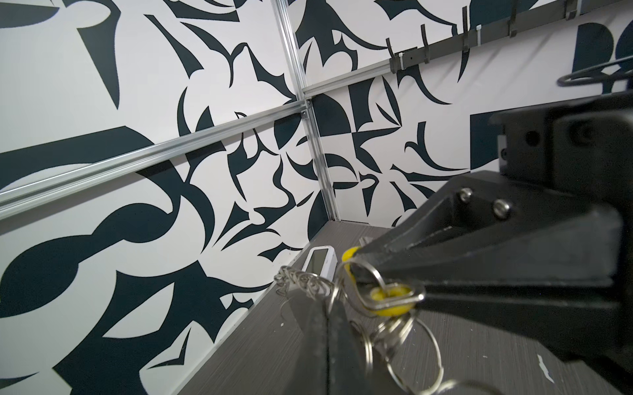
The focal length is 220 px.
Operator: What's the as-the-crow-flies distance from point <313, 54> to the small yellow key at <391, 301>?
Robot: The vector from point <313, 54> to the small yellow key at <391, 301> has a length of 0.753 meters.
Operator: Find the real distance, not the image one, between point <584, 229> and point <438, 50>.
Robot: The real-world distance between point <584, 229> and point <438, 50> is approximately 0.562 meters.
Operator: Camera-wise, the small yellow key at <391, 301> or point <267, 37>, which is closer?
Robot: Of the two, the small yellow key at <391, 301> and point <267, 37>, the one nearest the camera is the small yellow key at <391, 301>.
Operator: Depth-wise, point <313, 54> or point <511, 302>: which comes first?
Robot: Point <313, 54> and point <511, 302> differ in depth, and the closer of them is point <511, 302>.
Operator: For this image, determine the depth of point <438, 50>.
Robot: The distance between the lens and point <438, 50> is 0.498 meters.
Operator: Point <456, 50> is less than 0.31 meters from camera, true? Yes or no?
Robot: No
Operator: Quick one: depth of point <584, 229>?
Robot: In this image, the depth of point <584, 229> is roughly 0.062 meters.
